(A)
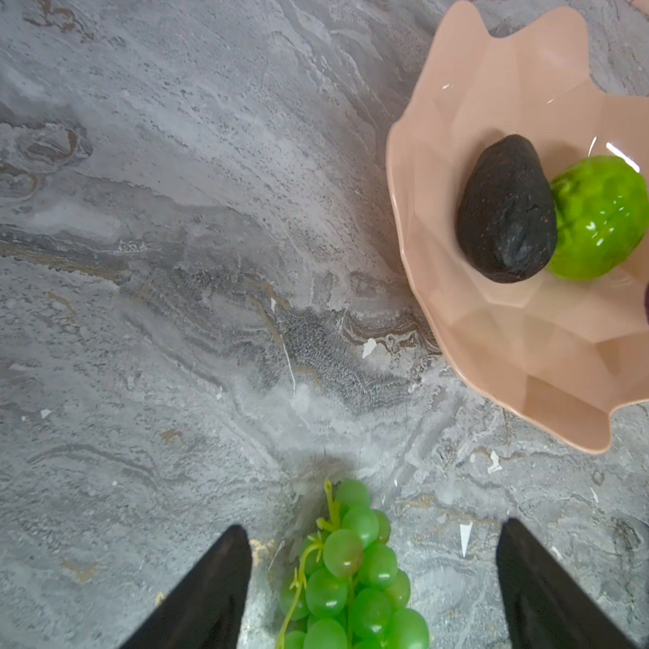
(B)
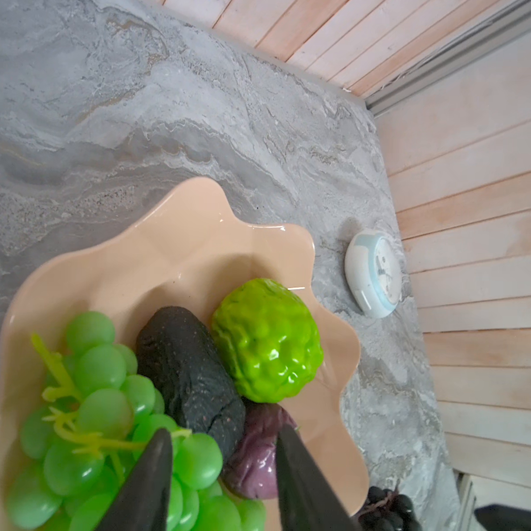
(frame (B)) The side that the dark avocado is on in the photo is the left.
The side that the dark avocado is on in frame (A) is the right.
